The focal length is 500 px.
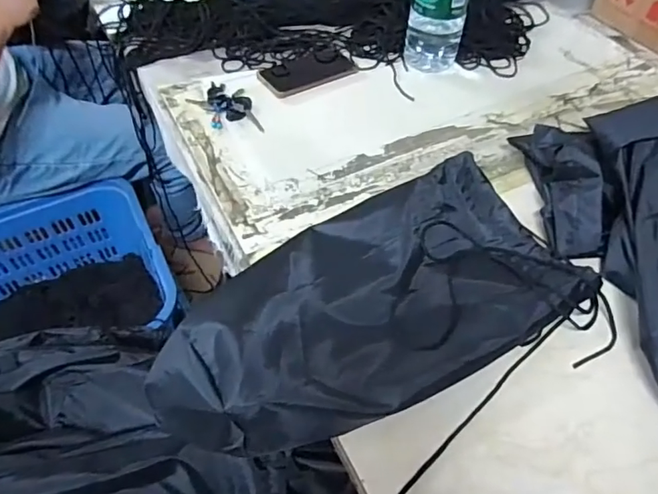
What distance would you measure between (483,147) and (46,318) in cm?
105.0

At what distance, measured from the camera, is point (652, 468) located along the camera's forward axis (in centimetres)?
45.4

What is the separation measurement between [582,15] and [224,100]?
2.422 ft

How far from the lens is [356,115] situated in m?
0.76

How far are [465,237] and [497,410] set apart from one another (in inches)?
7.76

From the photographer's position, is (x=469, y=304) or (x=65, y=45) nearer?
(x=469, y=304)

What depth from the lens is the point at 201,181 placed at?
67.7 cm

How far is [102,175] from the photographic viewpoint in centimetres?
103.2

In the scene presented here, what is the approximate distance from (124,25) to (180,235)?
0.49m

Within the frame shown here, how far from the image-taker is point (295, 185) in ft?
2.20

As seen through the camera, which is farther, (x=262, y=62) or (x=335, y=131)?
(x=262, y=62)

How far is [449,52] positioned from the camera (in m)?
0.85

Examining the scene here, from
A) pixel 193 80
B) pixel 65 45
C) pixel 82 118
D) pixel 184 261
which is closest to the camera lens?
pixel 193 80

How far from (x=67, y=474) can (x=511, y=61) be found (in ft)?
2.87

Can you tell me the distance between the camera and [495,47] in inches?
34.76

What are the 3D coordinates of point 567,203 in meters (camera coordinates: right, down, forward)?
(0.285, -0.052, 0.602)

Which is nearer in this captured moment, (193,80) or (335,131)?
(335,131)

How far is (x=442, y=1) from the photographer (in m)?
0.76

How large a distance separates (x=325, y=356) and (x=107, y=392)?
1.143 ft

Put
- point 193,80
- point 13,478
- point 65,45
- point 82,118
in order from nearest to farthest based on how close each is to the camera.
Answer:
point 13,478 < point 193,80 < point 82,118 < point 65,45

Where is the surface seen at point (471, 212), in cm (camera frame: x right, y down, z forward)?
(16.9, -4.1, 59.8)

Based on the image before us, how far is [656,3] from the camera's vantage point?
88.8cm

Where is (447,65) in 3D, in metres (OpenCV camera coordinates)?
(0.202, -0.309, 0.861)
